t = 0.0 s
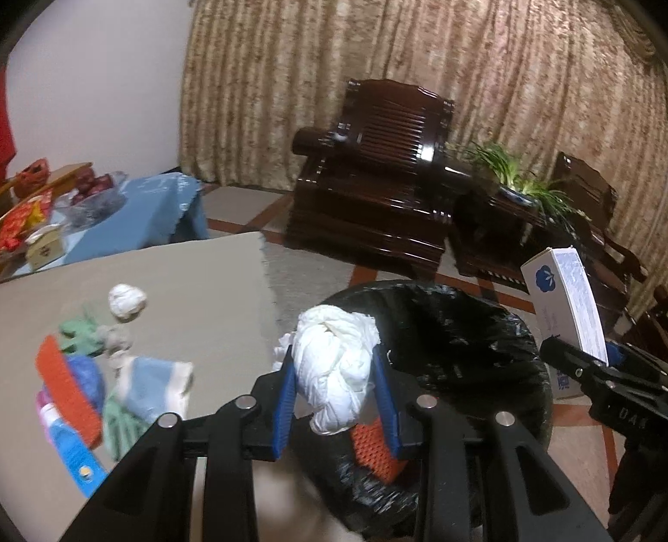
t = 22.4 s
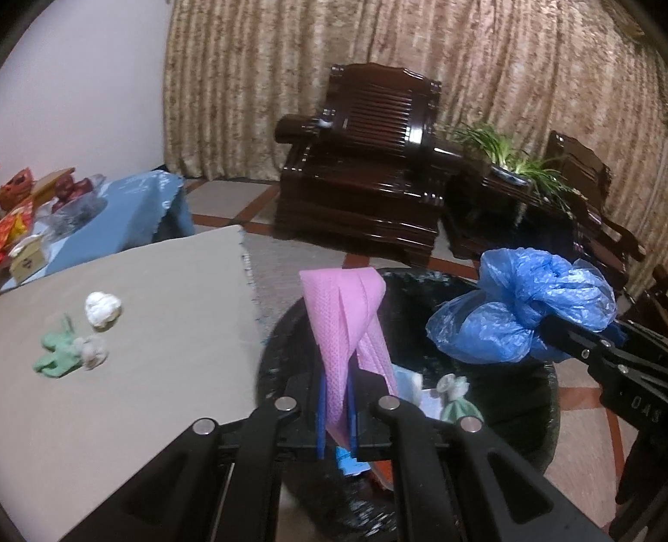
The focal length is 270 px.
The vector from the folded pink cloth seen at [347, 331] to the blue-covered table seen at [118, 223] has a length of 2.2 feet.
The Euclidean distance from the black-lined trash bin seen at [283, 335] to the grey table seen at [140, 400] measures 0.6 feet.
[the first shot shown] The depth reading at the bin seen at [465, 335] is 1.3 feet.
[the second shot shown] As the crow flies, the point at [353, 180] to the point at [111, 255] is 3.3 feet.
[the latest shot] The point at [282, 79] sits 5.1 feet from the camera.
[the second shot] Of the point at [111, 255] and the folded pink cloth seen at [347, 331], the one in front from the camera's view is the folded pink cloth seen at [347, 331].
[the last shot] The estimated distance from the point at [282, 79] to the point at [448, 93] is 3.9 feet.
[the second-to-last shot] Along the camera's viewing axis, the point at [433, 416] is 0.2 feet out.
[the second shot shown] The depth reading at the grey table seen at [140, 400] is 0.7 feet.
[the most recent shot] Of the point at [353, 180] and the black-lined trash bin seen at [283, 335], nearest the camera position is the black-lined trash bin seen at [283, 335].
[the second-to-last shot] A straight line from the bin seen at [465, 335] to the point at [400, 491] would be 1.0 feet long.
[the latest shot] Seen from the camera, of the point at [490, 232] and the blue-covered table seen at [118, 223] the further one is the point at [490, 232].
